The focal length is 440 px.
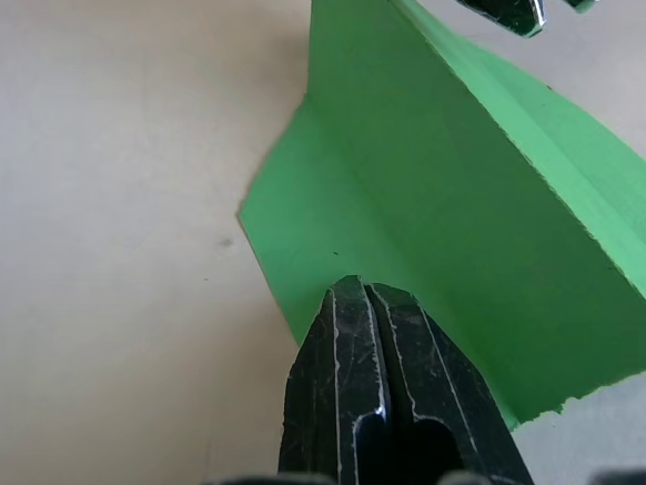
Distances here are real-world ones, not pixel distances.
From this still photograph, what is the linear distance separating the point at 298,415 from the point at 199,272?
2.24 inches

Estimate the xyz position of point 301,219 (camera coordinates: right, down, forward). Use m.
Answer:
(-0.006, -0.006, 0.112)

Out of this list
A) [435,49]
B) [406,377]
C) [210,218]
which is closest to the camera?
[406,377]

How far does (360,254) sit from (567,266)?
48 millimetres

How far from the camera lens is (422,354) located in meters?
0.067

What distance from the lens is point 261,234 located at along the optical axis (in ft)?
0.373

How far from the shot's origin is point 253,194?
0.121m

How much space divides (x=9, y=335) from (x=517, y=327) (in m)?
0.108

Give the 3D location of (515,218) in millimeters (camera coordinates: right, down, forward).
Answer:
(36, -5, 80)

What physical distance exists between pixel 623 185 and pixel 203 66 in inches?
5.28

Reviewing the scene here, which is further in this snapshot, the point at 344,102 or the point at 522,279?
the point at 344,102

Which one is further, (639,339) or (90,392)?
(90,392)

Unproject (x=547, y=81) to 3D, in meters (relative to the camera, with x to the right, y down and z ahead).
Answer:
(0.076, -0.055, 0.143)

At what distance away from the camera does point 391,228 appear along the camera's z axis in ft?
0.360

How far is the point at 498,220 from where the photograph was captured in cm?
8.3

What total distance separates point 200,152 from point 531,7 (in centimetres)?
9.3

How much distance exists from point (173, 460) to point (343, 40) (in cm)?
10.3

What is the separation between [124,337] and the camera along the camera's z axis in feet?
0.323

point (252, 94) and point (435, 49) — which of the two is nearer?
point (435, 49)

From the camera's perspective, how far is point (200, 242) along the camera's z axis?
0.113 metres

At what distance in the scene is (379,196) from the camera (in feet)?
0.368

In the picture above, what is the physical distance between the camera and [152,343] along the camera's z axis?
9.8 cm

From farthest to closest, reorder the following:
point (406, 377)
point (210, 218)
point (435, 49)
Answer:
point (210, 218) → point (435, 49) → point (406, 377)
